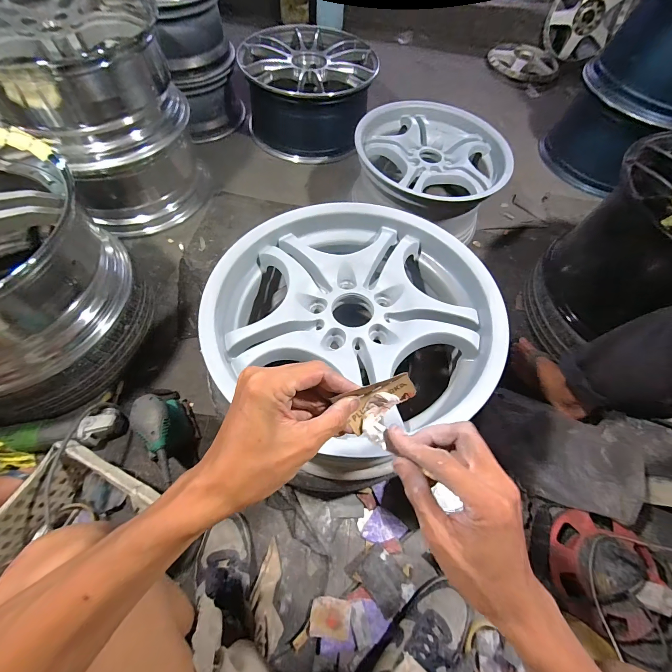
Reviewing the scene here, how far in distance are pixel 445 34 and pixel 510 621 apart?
2.267 meters

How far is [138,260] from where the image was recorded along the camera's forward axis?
3.095 ft

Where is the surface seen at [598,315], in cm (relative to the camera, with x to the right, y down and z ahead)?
(62.0, -4.9, 74.6)

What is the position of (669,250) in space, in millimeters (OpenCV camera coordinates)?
(648, -167, 612)

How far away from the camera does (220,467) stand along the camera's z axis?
213 mm

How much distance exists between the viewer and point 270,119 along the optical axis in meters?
1.246

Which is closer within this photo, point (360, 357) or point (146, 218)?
point (360, 357)

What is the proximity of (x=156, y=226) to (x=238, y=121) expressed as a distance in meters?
0.622

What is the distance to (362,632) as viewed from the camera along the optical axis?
0.593 metres

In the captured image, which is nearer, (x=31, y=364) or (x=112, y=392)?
(x=31, y=364)

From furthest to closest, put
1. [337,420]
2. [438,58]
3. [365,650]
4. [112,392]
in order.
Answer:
[438,58] → [112,392] → [365,650] → [337,420]

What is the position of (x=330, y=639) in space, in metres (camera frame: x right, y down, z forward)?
(-0.011, 0.559, 0.581)

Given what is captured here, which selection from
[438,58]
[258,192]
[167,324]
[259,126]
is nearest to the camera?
[167,324]

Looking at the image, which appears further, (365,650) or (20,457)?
(20,457)

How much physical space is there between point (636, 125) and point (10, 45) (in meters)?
1.727

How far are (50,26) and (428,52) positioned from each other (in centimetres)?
147.0

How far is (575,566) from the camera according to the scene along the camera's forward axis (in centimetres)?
59.3

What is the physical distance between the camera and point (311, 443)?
0.764 feet

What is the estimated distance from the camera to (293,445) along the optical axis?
0.226m

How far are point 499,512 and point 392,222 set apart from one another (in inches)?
20.63

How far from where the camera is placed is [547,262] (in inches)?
33.67

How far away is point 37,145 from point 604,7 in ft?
7.192

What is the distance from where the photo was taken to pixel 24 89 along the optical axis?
2.264ft
